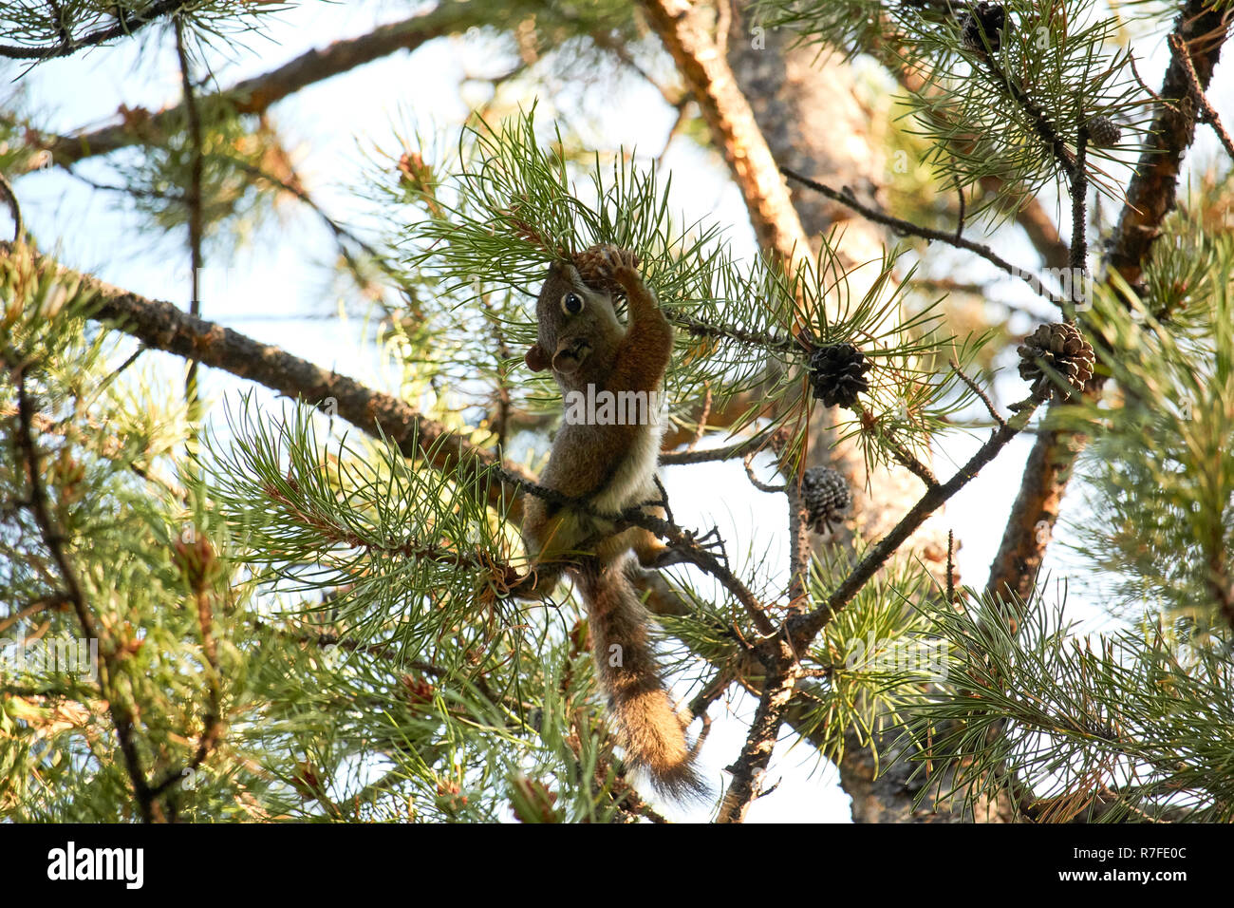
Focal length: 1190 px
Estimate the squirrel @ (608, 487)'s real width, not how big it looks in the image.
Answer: 0.084 meters
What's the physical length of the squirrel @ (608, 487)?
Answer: 0.348 meters
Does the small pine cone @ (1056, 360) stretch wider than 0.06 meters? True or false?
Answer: false
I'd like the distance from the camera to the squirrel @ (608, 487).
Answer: 0.778 meters
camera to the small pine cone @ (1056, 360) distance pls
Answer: 0.526 meters
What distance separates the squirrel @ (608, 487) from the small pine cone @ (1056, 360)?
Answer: 0.328 meters
